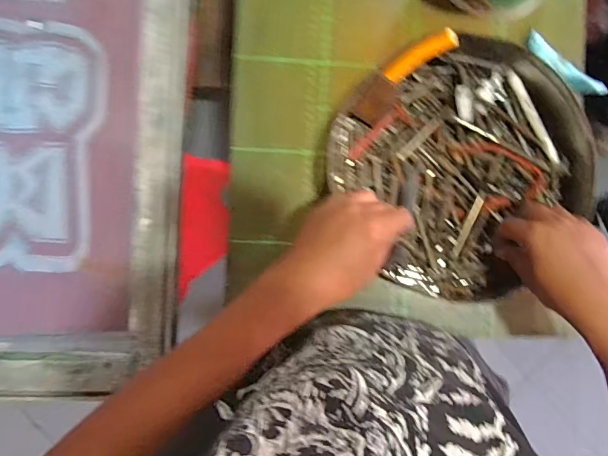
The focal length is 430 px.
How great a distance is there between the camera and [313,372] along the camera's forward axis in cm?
33.2

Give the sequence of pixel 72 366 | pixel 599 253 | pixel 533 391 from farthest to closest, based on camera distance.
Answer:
pixel 533 391 → pixel 72 366 → pixel 599 253

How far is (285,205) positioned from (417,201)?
0.478ft

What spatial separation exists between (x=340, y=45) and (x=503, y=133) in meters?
0.213

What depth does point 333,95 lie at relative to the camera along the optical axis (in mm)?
483

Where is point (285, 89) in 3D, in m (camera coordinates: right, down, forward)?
(-0.017, -0.156, 0.493)

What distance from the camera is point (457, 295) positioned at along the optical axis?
45.4cm

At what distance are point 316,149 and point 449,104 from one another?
155mm

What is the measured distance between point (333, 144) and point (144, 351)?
0.287m

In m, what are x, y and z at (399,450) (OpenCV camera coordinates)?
(0.062, 0.141, 0.271)

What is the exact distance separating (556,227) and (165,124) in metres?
0.392

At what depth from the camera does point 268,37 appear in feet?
1.595

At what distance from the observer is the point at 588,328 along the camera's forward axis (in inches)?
12.53

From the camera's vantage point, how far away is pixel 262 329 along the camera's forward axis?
1.167 ft

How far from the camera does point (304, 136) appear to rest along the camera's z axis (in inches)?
19.30

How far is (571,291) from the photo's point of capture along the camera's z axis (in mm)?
324

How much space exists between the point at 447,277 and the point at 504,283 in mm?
61

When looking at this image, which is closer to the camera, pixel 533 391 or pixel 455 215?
pixel 455 215

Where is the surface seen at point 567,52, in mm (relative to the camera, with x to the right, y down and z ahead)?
(317, -212, 465)

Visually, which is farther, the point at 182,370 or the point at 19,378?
the point at 19,378

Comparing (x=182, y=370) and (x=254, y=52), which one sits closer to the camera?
(x=182, y=370)

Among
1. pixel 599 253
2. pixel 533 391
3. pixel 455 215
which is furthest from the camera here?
pixel 533 391

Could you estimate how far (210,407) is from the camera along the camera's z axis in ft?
1.164
